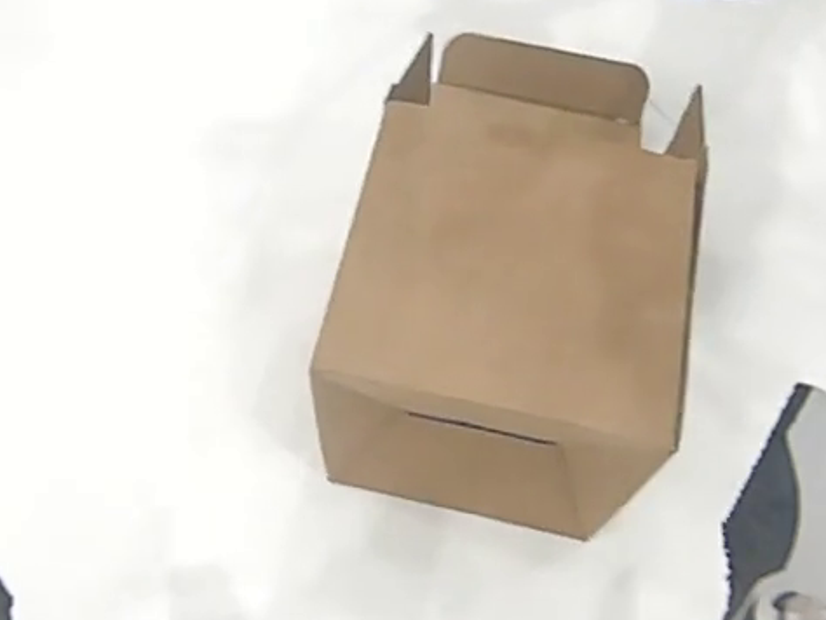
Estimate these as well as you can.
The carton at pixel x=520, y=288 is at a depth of 19.3cm.
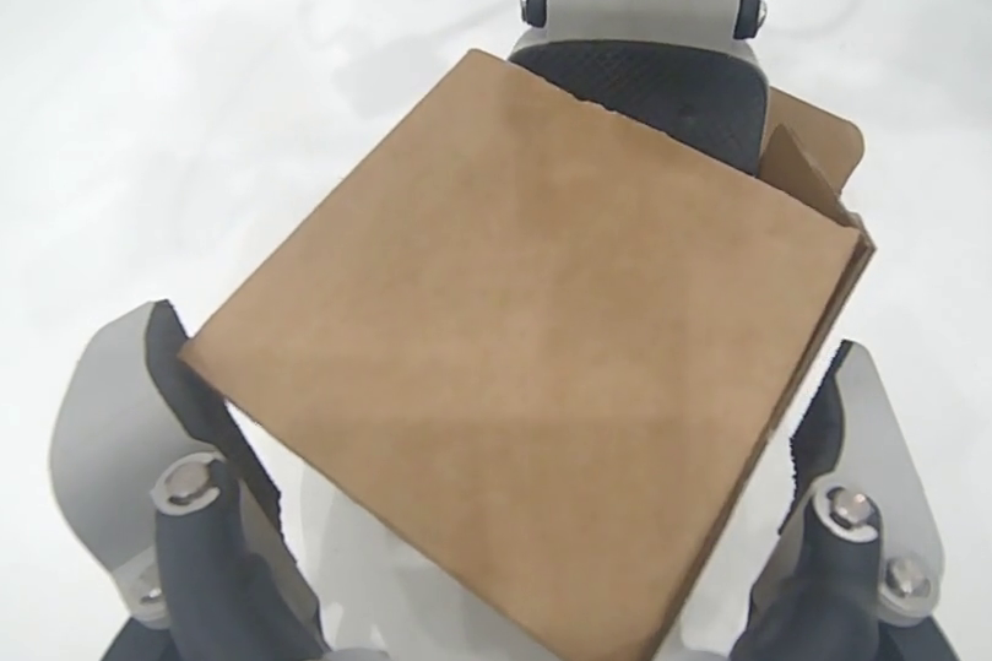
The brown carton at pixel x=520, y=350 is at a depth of 9.4cm.
